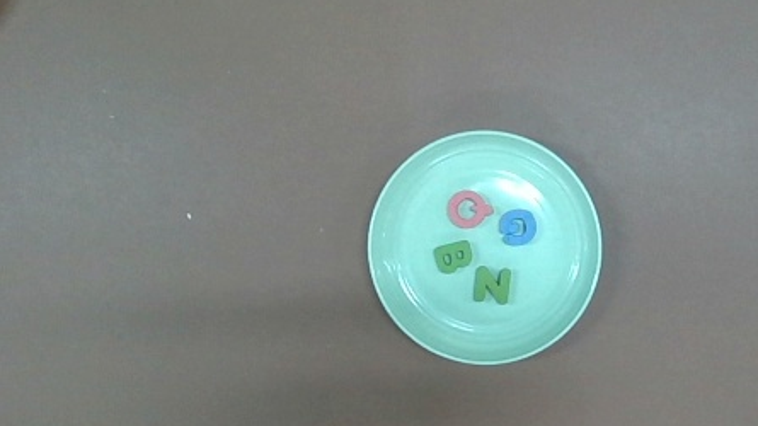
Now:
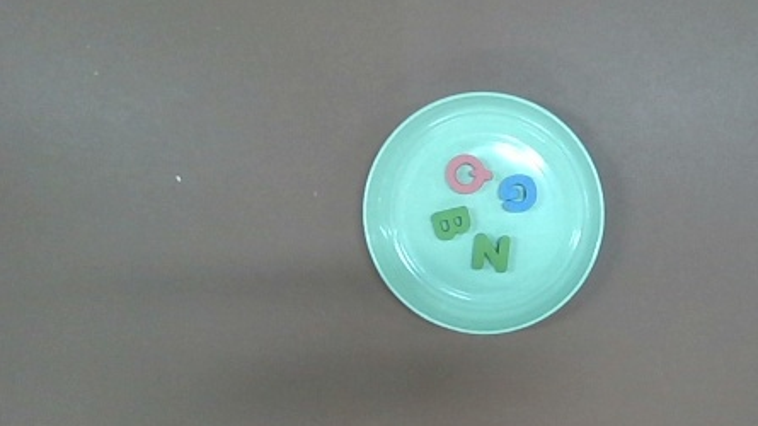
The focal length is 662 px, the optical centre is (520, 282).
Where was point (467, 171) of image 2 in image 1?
[468, 206]
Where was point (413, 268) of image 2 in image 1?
[416, 301]
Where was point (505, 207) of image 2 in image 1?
[505, 240]
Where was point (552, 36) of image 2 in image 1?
[549, 76]
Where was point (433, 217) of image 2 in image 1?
[436, 251]
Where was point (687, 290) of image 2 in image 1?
[684, 319]
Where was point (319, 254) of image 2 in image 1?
[325, 288]
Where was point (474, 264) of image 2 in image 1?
[476, 297]
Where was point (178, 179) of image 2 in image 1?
[188, 217]
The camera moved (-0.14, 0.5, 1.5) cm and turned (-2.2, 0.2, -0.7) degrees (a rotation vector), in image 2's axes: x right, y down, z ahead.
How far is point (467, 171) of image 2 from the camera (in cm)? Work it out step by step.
Same point in image 1: (468, 206)
Lens distortion: small
Without the rotation = (468, 206) rotated by (2.2, -0.2, 0.7) degrees = (466, 179)
Parallax in y = 179 - 171 = 8 px, too small to triangulate
Depth by eye ≈ 55.6 cm
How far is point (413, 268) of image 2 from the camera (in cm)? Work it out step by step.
Same point in image 1: (416, 301)
Lens distortion: small
Without the rotation = (416, 301) rotated by (2.2, -0.2, 0.7) degrees = (414, 274)
Parallax in y = 274 - 268 = 6 px, too small to triangulate
Depth by eye ≈ 56.3 cm
